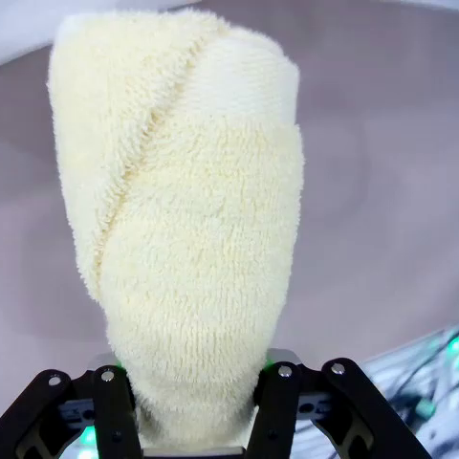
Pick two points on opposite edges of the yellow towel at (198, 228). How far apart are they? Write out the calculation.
Actual size ≈ 5.9 cm
Edge pixels: (74, 235), (297, 223)
Apparent size = √((297 - 74)² + (235 - 223)²) = 223 px
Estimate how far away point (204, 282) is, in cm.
8.4
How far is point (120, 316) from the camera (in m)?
0.091
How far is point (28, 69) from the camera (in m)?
0.206
